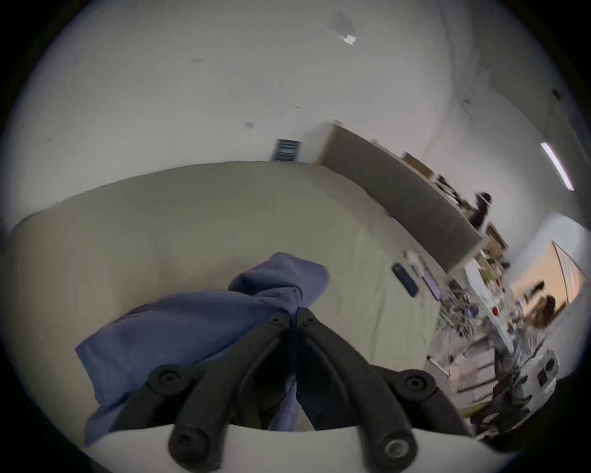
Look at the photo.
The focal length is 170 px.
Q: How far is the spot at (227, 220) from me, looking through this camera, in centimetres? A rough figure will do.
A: 49 centimetres.
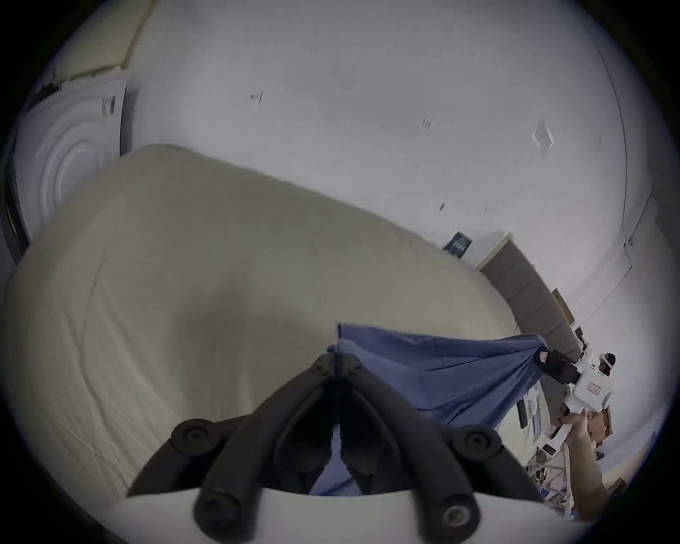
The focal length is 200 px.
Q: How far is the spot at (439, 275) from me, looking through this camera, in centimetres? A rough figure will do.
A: 77 centimetres.
